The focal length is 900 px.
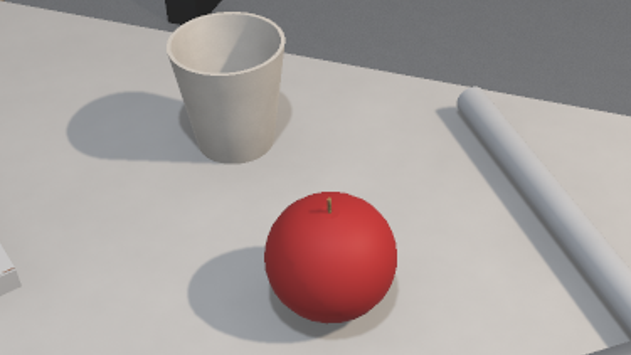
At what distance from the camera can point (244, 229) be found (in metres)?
0.64

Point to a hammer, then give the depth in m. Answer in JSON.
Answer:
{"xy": [611, 278], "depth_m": 0.562}

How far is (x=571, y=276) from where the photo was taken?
0.59 meters

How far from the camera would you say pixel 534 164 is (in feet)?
2.11

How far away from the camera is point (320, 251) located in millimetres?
522

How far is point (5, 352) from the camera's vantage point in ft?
1.83

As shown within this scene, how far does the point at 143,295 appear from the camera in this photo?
592 mm

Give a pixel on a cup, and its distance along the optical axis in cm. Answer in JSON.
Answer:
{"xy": [229, 100], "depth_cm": 64.1}

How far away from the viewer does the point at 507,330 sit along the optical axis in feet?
1.84
